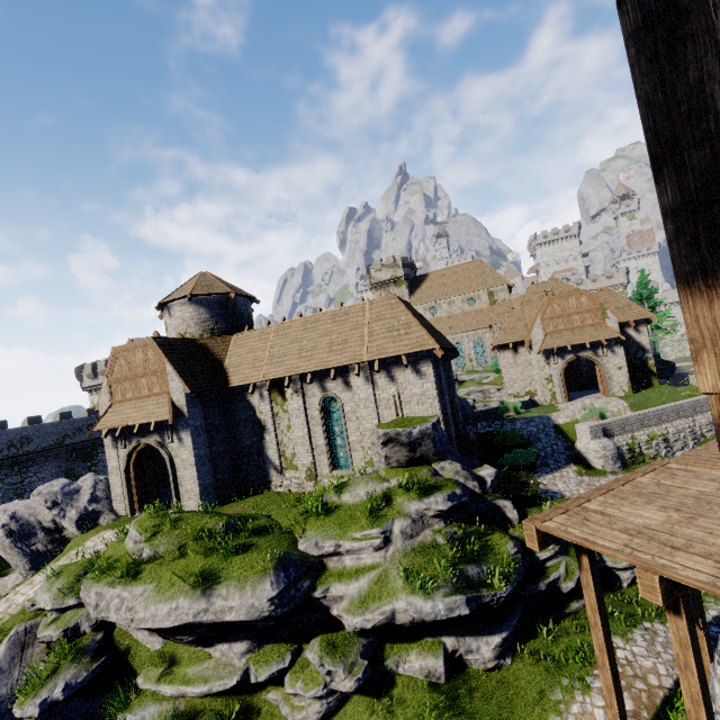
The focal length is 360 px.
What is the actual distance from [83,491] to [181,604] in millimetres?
14724

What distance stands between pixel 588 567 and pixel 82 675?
45.2 ft

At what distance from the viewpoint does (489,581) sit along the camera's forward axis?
10891 millimetres

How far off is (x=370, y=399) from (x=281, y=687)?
35.1 feet

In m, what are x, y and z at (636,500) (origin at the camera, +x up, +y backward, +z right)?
(-3.01, -7.73, 5.93)

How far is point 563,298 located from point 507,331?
5.80 meters

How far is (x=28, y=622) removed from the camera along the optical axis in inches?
471

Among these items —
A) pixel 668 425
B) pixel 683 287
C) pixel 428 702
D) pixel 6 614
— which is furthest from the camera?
pixel 668 425

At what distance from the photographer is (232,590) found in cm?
1007

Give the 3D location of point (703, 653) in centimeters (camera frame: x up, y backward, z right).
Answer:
(-750, -922, 880)

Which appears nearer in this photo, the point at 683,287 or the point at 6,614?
the point at 683,287

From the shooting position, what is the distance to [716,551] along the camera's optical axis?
5598 millimetres

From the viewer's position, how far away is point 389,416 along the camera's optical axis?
56.9ft

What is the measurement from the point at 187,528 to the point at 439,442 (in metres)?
9.42

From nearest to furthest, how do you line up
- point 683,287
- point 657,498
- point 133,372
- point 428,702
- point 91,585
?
point 683,287 → point 657,498 → point 428,702 → point 91,585 → point 133,372

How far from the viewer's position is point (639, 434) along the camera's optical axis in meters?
22.1

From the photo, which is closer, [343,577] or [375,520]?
[343,577]

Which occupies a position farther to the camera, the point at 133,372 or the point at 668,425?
the point at 668,425

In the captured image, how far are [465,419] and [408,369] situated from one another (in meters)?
9.25

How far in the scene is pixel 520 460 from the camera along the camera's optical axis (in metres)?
20.1

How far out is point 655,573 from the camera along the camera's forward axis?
17.7ft

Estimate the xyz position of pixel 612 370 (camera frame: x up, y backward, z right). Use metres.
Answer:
(-0.87, -29.28, 20.54)

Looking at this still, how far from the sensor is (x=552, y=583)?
39.0ft
